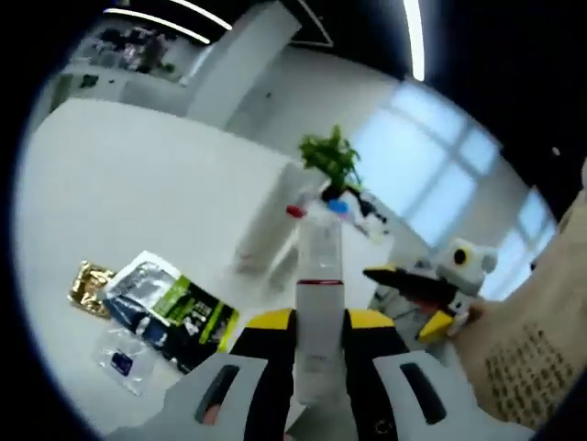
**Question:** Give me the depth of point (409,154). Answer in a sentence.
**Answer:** The depth is 2.02 metres.

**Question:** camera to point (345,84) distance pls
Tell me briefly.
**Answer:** Roughly 2.17 metres.

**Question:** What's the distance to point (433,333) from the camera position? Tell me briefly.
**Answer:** Roughly 0.14 metres.

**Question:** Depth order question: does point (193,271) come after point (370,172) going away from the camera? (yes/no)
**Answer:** No

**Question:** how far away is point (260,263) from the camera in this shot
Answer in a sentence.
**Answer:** I'd say 0.32 metres.

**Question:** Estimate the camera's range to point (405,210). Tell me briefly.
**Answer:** Roughly 2.12 metres.

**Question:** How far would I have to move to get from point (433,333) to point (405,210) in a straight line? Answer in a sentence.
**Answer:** That's roughly 2.23 metres.

